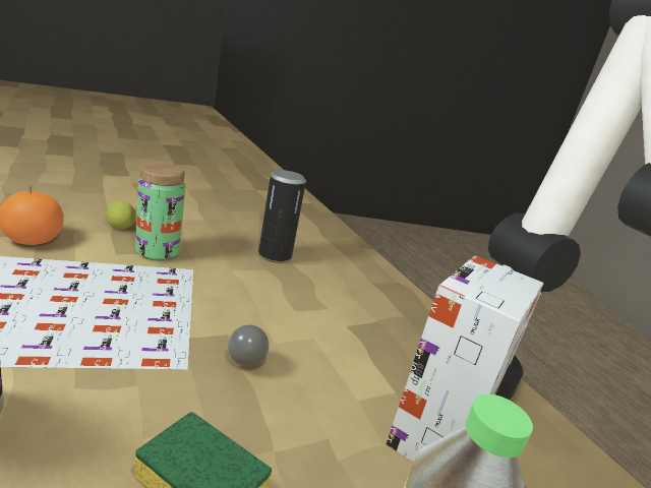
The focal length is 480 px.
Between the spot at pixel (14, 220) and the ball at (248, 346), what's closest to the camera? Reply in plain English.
When the spot at pixel (14, 220) and the ball at (248, 346) are compared by distance to the camera, the closer is the ball at (248, 346).
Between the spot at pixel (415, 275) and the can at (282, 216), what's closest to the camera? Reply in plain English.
When the spot at pixel (415, 275) and the can at (282, 216) are compared by distance to the camera, the closer is the can at (282, 216).
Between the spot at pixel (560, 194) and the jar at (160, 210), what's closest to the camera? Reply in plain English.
When the spot at pixel (560, 194) and the jar at (160, 210) are compared by distance to the camera, the closer is the spot at pixel (560, 194).
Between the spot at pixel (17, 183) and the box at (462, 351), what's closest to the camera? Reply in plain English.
When the spot at pixel (17, 183) and the box at (462, 351) are compared by distance to the camera, the closer is the box at (462, 351).
